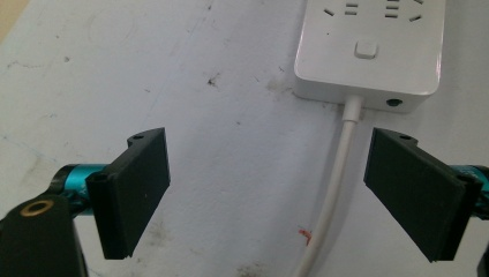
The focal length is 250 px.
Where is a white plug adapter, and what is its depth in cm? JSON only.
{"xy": [369, 53], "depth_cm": 15.6}
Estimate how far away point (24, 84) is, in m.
0.25
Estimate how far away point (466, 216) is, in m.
0.07
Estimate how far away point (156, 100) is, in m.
0.21
